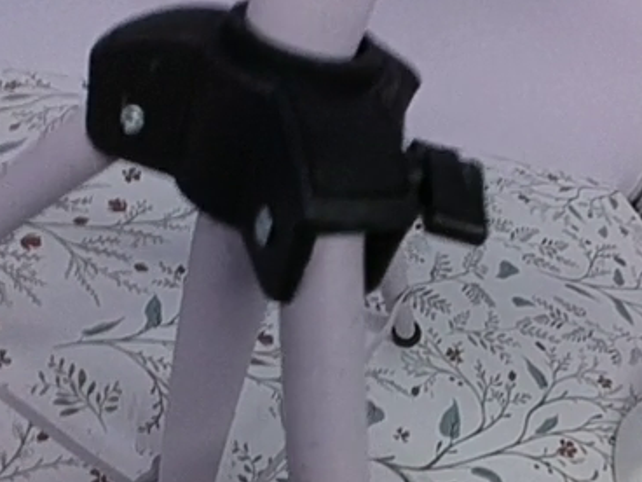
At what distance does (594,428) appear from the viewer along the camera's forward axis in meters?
0.391

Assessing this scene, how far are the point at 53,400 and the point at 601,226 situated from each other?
0.585 metres

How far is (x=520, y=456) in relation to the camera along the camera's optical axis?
0.358m

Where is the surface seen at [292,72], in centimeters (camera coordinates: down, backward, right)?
(-2.5, -8.6, -0.5)

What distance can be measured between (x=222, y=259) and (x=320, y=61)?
5.1 cm

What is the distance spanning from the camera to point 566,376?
0.426 m

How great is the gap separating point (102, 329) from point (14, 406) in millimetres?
75

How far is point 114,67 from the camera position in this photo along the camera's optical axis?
89mm

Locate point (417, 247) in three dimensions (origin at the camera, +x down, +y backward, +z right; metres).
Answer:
(0.005, -0.496, 0.081)

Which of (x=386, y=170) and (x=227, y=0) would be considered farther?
(x=227, y=0)

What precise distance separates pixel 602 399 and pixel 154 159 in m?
0.426

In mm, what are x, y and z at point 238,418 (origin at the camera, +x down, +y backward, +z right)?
(100, -328, -49)

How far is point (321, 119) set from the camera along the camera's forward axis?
0.275 ft

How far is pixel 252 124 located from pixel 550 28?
0.578m

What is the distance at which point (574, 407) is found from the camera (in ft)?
1.322

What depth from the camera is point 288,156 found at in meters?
0.081

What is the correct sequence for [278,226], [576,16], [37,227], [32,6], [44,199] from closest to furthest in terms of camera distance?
[278,226] → [44,199] → [37,227] → [32,6] → [576,16]

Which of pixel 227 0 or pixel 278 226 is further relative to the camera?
pixel 227 0

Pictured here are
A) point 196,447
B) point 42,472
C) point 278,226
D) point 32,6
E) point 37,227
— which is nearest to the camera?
point 278,226

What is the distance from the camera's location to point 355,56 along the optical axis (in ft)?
0.298

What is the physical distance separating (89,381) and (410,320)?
226 millimetres

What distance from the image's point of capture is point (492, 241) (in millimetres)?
536

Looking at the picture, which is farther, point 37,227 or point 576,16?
point 576,16
